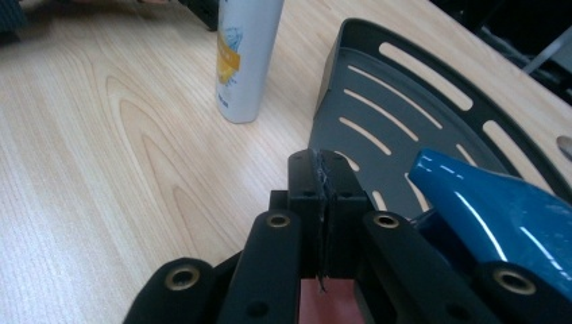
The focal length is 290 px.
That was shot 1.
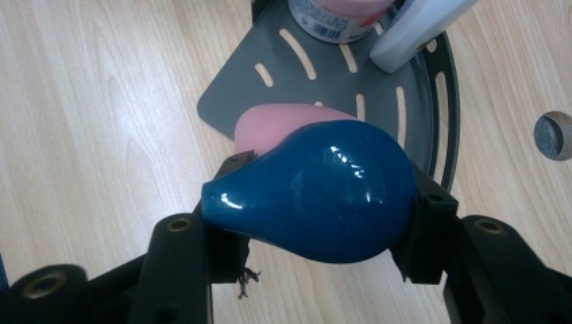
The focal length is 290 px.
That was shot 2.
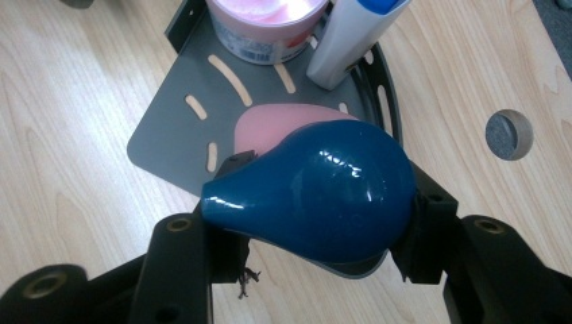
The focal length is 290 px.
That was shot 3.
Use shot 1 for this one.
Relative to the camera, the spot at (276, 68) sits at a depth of 29.2cm.
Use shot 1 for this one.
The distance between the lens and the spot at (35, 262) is 15.9cm.
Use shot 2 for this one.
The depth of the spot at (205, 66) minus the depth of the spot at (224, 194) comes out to 19.0cm.
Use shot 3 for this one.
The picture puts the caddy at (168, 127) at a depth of 24.9cm.
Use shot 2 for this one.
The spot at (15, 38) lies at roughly 25.7cm from the camera.
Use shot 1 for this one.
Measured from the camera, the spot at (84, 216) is 17.7cm away.
